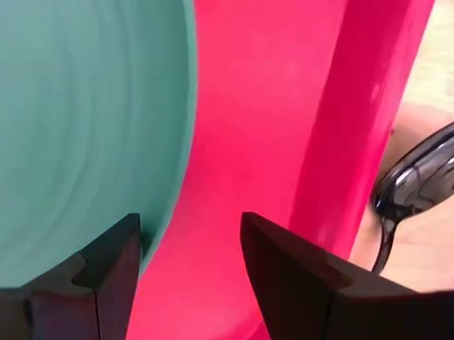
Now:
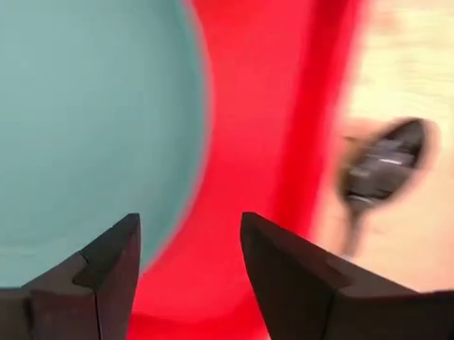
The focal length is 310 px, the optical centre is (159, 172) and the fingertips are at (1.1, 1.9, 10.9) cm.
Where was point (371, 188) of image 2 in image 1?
[415, 196]
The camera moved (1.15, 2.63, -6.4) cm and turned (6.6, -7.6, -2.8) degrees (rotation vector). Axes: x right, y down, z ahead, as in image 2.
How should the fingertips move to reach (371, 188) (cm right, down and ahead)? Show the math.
In image 1: (415, 196)
Lens distortion: small
Without the rotation = (415, 196) rotated by (-6.6, 7.6, 2.8) degrees = (497, 254)
Parallax in x = 497 − 371 = 126 px
Pixels from centre = 497 − 159 = 338 px
Depth = (focal length × move right − pixels from centre × move ahead) ÷ parallax = (310 × 1.15 − 338 × (-6.4)) ÷ 126 = (356.5 − (-2163.2)) ÷ 126 = 2519.7 ÷ 126 = 20.0 cm
Right of the camera = (x − centre x) × depth ÷ focal length = (371 − 159) × 20.0 ÷ 310 = 13.7 cm
Down from the camera = (y − centre y) × depth ÷ focal length = (188 − 172) × 20.0 ÷ 310 = 1.0 cm
Offset = (right, down, depth) − fingertips = (13.7, 1.0, 20.0) − (1.1, 1.9, 10.9) = (12.6, -0.9, 9.1) cm
Would the fingertips close on that exact spot? no
